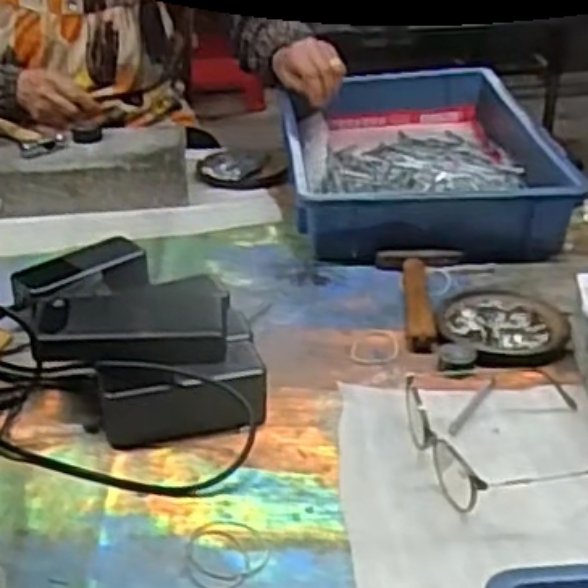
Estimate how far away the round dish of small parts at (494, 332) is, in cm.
86.0
